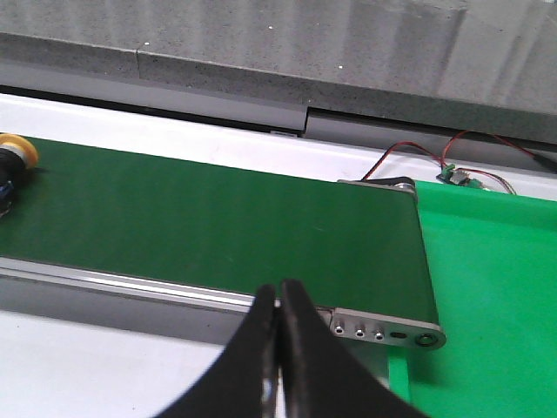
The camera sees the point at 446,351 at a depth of 35.3 centimeters.
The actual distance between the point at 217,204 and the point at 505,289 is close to 28.0 centimeters.
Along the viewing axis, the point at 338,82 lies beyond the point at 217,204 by 12.7 centimeters.
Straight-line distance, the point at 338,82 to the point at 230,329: 30.8 centimeters.
